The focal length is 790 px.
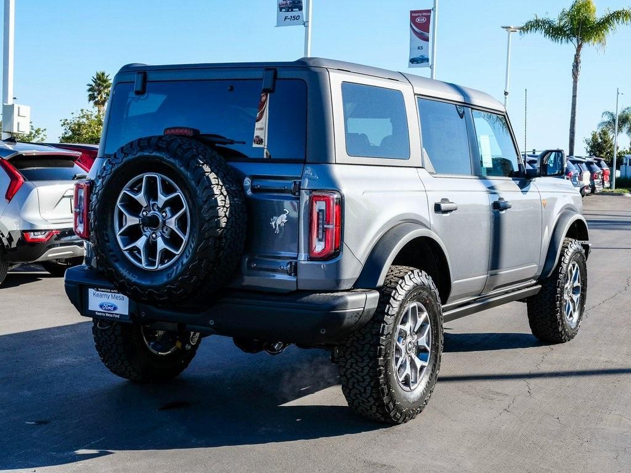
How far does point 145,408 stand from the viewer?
15.9 feet

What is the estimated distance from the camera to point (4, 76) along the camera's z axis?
18500mm

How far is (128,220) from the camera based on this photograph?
428 centimetres

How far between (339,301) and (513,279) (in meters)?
2.48

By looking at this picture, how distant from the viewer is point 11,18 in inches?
728

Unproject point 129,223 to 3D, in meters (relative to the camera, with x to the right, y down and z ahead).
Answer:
(-1.01, -0.07, 4.28)

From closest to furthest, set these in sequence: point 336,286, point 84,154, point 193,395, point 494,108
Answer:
point 336,286
point 193,395
point 494,108
point 84,154

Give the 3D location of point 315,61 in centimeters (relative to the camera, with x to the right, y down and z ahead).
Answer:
(0, -96, 434)

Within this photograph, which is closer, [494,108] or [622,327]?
[494,108]

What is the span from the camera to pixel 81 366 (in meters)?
5.80

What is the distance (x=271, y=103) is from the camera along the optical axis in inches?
171

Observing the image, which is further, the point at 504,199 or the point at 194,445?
the point at 504,199

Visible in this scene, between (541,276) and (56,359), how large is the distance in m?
3.94

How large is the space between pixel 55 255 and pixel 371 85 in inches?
224

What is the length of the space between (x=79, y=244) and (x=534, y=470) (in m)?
6.73

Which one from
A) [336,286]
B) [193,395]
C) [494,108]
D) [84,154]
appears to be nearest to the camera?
[336,286]

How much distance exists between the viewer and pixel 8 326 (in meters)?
7.13

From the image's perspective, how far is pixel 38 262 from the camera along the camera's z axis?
9547mm

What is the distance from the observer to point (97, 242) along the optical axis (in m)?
4.33

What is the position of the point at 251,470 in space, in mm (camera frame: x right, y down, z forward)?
(-309, 1136, 3822)

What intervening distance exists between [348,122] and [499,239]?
1935 millimetres

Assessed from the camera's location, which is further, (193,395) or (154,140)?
(193,395)

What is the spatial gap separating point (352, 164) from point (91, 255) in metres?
1.73
